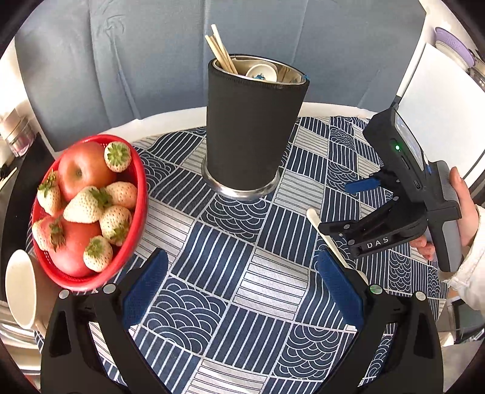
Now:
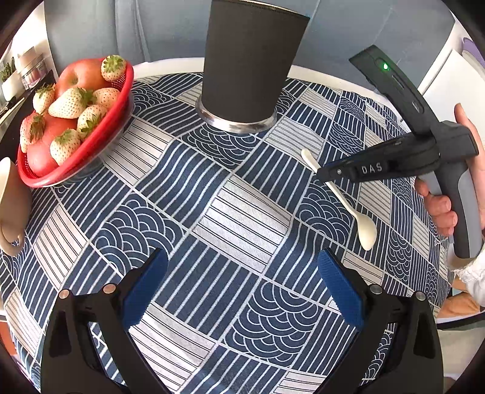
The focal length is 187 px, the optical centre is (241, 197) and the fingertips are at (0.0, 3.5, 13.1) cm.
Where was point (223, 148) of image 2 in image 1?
[240, 221]
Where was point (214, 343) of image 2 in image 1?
[266, 377]
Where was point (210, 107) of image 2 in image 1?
[219, 179]
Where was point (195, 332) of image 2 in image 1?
[250, 373]
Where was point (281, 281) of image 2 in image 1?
[308, 321]
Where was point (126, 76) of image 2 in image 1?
[134, 166]
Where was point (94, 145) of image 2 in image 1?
[129, 249]
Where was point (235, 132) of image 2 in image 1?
[246, 199]
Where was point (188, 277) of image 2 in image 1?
[238, 336]
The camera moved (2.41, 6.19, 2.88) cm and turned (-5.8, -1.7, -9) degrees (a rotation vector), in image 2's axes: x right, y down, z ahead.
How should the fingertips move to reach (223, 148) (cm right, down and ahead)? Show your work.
Match in image 1: (240, 221)
Lens distortion: small
Without the rotation = (240, 221) rotated by (5.8, 1.7, 9) degrees = (243, 202)
Disparity in y = 202 - 148 = 54 px
Pixels from centre = 202 - 197 = 5 px
Depth = (focal length * move down - pixels from centre * move ahead) / disparity = (187 * 6.19 - 5 * 2.88) / 54 = (1157.53 - 14.4) / 54 = 1143.13 / 54 = 21.2 cm
Right of the camera: about -2.2 cm
Down from the camera: about -5.7 cm
From the fingertips = (right, down, depth) - fingertips = (-2.2, -5.7, 21.2) - (0.0, 3.5, 13.1) = (-2.2, -9.2, 8.1) cm
Would the fingertips close on that exact spot? no
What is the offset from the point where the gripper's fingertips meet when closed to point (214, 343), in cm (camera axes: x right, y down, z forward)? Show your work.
Match in image 1: (266, 377)
Lens distortion: too large to triangulate
Depth: about 12.0 cm
Right of the camera: about -2.3 cm
Down from the camera: about 12.3 cm
From the fingertips = (right, down, depth) - fingertips = (-2.3, 12.3, 12.0) - (0.0, 3.5, 13.1) = (-2.3, 8.8, -1.1) cm
Would the fingertips close on that exact spot? no
